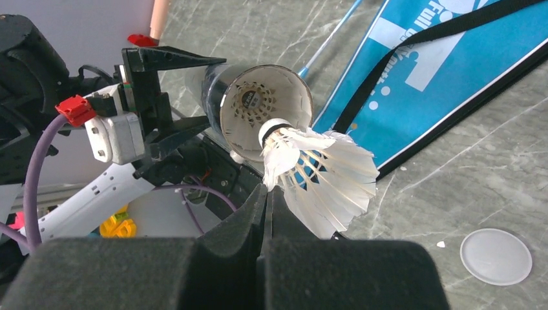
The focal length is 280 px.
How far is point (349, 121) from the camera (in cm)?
39.9
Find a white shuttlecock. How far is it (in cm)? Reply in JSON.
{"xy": [324, 171], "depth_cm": 17.0}
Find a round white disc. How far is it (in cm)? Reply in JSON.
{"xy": [495, 254], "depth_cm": 32.6}
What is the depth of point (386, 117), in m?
0.374
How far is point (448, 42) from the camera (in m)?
0.330
